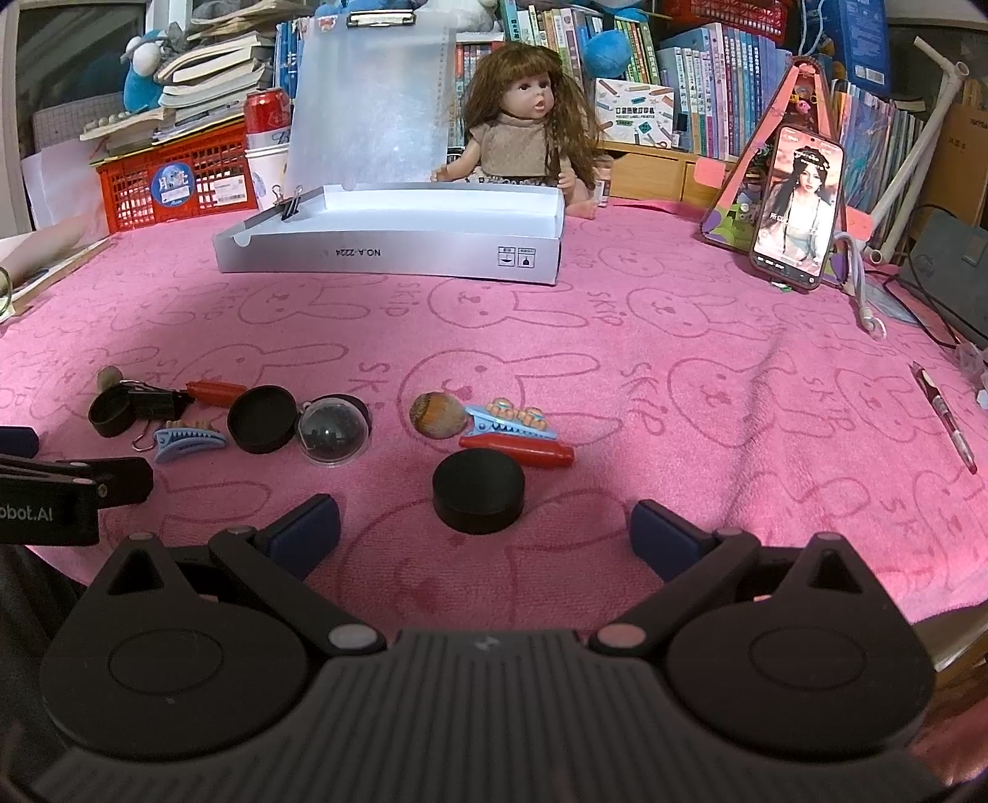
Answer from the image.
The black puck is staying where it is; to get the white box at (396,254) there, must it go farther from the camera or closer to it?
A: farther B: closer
B
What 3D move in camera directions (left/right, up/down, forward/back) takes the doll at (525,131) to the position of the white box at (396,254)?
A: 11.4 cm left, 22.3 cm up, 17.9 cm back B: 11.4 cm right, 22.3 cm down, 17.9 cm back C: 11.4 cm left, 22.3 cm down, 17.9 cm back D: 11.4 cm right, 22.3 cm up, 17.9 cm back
C
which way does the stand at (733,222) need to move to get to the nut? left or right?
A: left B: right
A
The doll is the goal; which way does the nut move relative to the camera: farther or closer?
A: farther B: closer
A
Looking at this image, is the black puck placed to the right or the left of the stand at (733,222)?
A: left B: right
A
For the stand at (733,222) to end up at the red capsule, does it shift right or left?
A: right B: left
B
